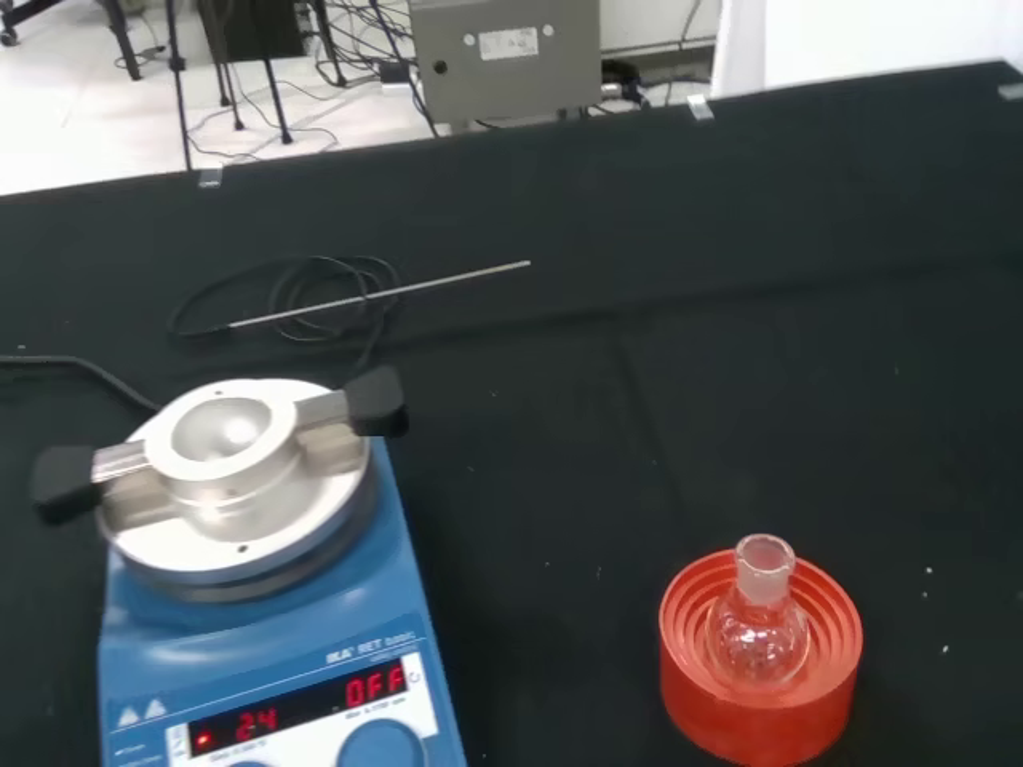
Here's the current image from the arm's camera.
<question>To grasp the flask, what opening width is needed? (Unit: cm) Return JSON.</question>
<answer>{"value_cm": 4.4}</answer>
<question>Estimate the camera's range to the stand. (Unit: cm) Return JSON.</question>
<answer>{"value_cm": 44.0}</answer>
<question>What's the physical length of the flask? (Unit: cm) Return JSON.</question>
<answer>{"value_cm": 7.5}</answer>
